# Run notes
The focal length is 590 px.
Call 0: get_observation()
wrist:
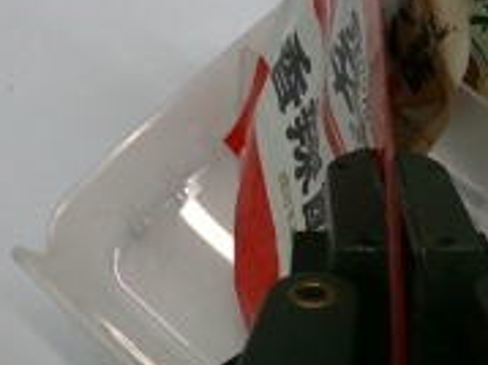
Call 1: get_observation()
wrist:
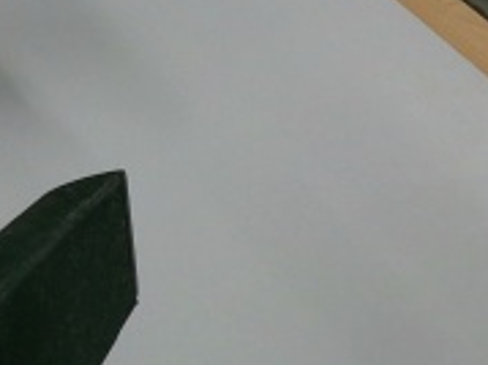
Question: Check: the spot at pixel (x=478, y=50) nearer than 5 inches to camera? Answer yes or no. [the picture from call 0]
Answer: no

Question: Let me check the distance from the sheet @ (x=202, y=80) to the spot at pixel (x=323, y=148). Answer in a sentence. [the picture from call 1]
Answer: Measured point to point, the sheet @ (x=202, y=80) and the spot at pixel (x=323, y=148) are 3.9 inches apart.

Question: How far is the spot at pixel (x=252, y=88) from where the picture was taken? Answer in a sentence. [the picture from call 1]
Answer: The spot at pixel (x=252, y=88) sits 16.7 inches from the camera.

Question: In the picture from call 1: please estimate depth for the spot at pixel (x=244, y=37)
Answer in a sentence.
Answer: The scene depth at the spot at pixel (x=244, y=37) is 17.9 inches.

